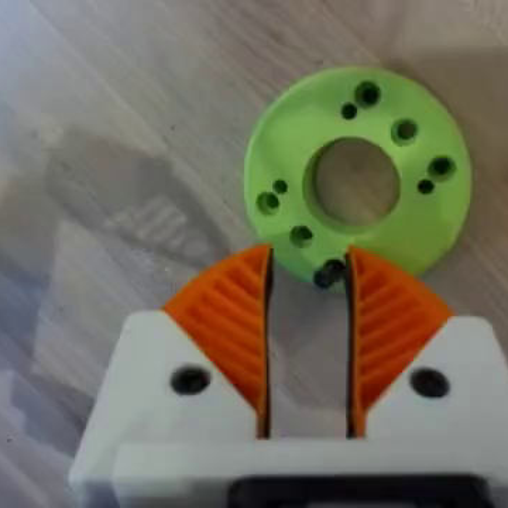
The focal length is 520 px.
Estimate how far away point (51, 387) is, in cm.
28.2
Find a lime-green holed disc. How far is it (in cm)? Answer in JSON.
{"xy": [363, 103], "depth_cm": 19.6}
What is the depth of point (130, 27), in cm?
22.9
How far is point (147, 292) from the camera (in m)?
0.255
